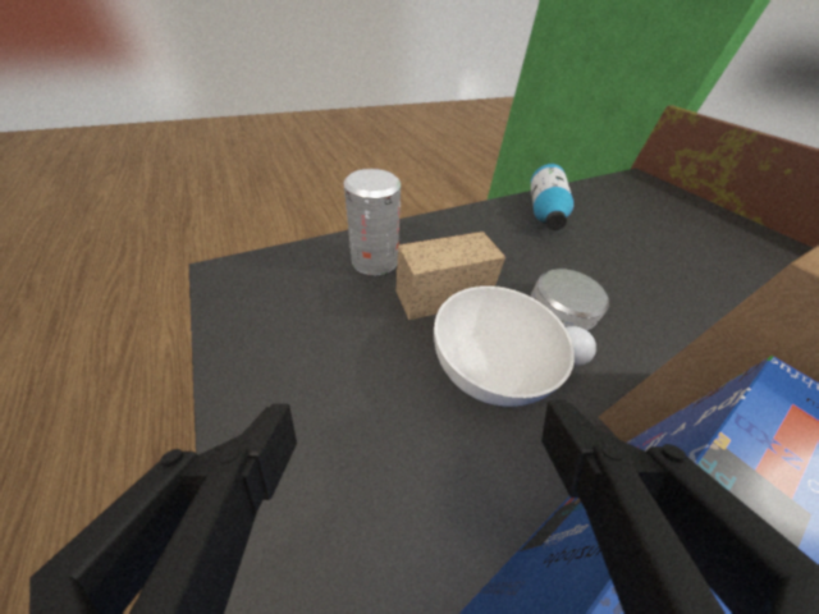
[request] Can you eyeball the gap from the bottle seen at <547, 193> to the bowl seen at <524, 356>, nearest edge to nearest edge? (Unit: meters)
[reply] 0.225 m
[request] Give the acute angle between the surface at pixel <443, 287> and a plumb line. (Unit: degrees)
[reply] 0°
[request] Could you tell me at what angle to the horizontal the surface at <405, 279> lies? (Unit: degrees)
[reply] 90°
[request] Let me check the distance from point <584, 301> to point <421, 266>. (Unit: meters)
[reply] 0.202 m
